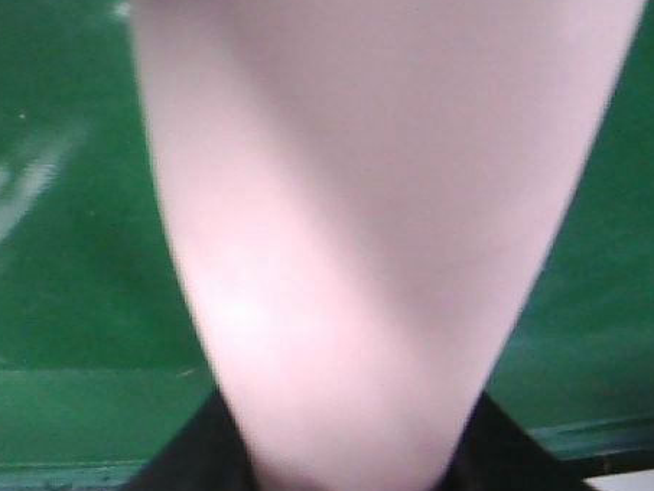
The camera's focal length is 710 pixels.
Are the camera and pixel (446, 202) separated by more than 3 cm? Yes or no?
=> Yes.
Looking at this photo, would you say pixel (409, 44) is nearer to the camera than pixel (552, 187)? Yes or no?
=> Yes.
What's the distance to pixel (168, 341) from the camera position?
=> About 18.1 cm.
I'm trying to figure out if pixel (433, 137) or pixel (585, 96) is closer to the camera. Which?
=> Pixel (433, 137).
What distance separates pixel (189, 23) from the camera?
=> About 7.7 cm.
